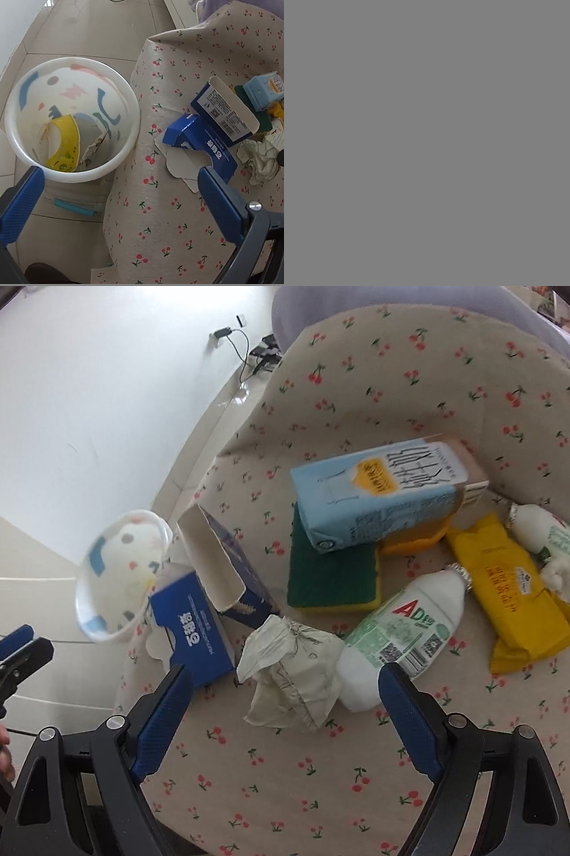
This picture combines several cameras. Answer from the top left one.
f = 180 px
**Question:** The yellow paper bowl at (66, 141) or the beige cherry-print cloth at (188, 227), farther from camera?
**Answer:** the yellow paper bowl

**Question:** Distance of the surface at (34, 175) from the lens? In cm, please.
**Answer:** 9.0 centimeters

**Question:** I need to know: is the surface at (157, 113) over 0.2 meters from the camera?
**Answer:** yes

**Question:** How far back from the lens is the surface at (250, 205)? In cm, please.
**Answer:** 7.4 centimeters

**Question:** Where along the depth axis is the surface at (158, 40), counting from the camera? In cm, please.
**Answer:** 30.5 centimeters

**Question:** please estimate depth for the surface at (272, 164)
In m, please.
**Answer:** 0.200 meters

